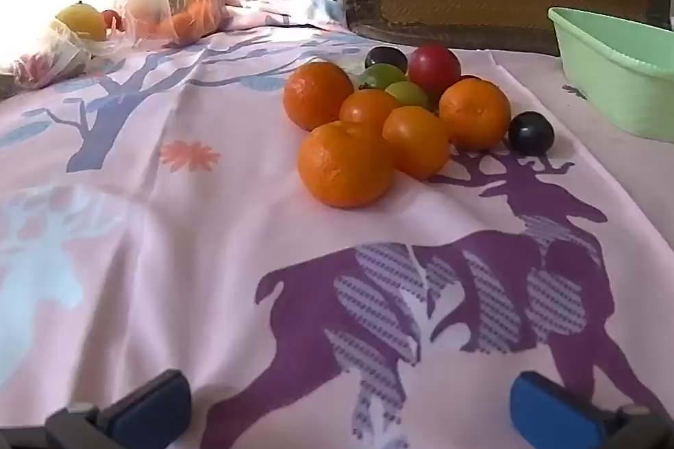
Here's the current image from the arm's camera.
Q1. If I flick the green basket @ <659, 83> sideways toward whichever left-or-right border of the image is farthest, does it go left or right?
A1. left

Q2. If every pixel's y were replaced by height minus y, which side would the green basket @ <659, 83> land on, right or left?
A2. right

